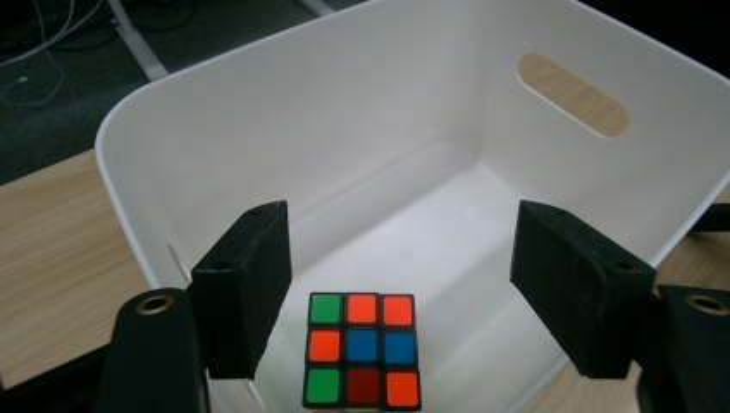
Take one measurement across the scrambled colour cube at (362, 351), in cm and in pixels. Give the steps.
Physical size ≈ 5.5 cm
Opposite edges: (307, 351), (417, 351)
Size in pixels = 417 - 307 = 110 px
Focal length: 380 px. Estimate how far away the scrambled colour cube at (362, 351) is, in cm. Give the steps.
Distance from the camera = focal length · physical size / size in pixels = 380 · 5.5 / 110 = 19.0 cm
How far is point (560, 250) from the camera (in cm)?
8.1
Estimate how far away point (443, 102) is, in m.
0.31
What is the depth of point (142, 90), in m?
0.16
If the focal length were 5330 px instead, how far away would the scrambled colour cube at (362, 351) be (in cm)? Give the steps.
Distance from the camera = focal length · physical size / size in pixels = 5330 · 5.5 / 110 = 266.5 cm
